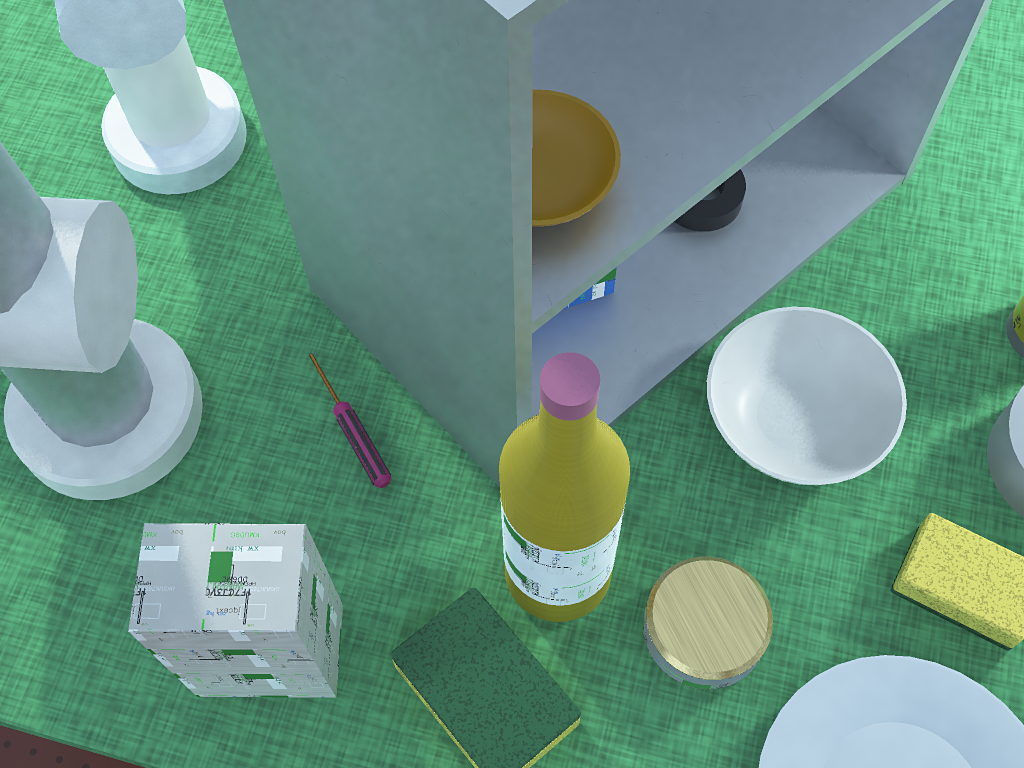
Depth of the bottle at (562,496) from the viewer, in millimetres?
694 millimeters
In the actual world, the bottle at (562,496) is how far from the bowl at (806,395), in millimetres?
325 millimeters
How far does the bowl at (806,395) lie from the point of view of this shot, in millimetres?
949 millimeters
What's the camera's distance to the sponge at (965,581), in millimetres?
856 millimeters
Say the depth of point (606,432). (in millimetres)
703 millimeters
